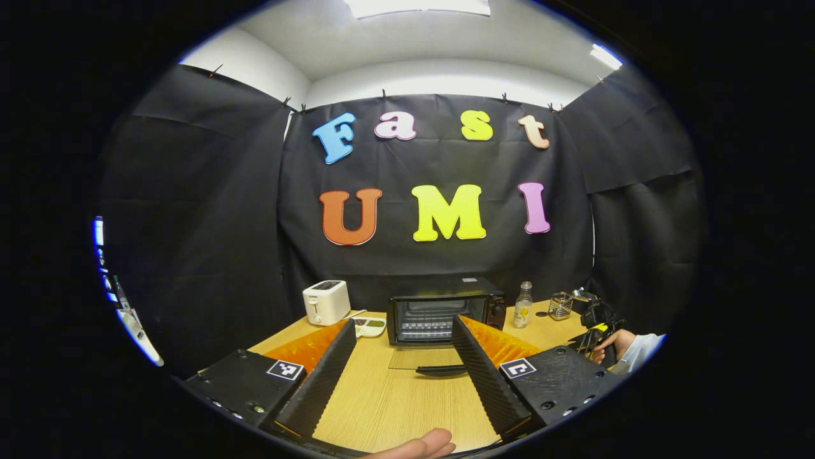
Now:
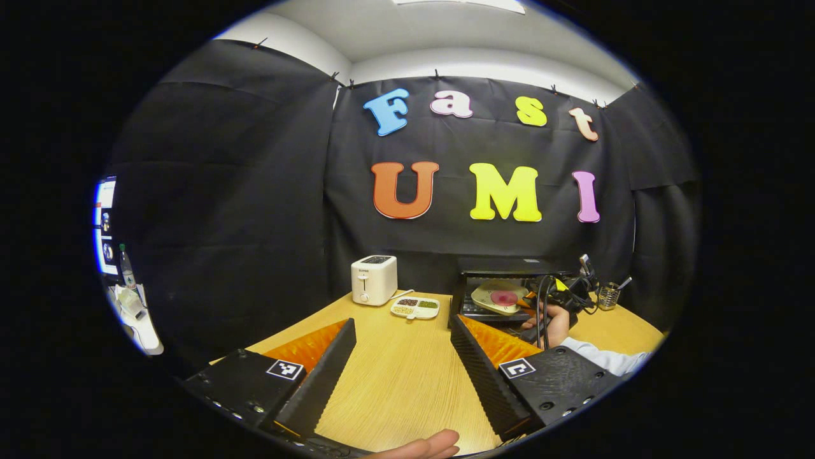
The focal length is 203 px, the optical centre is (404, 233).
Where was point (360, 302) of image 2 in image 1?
[315, 323]
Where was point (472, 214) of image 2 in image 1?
[416, 236]
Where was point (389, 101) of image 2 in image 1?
[337, 126]
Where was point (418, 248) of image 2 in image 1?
[366, 272]
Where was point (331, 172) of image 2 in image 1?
[283, 202]
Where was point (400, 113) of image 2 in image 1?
[346, 139]
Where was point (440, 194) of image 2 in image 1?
[384, 219]
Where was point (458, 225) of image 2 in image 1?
[403, 248]
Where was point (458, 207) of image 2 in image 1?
[401, 230]
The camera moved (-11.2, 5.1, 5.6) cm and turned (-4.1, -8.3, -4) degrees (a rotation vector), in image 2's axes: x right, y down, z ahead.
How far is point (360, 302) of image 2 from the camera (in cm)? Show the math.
Match in image 1: (315, 323)
Lens distortion: too large to triangulate
Depth by eye ≈ 64.0 cm
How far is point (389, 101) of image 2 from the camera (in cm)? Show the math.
Match in image 1: (337, 126)
Lens distortion: too large to triangulate
Depth by eye ≈ 93.3 cm
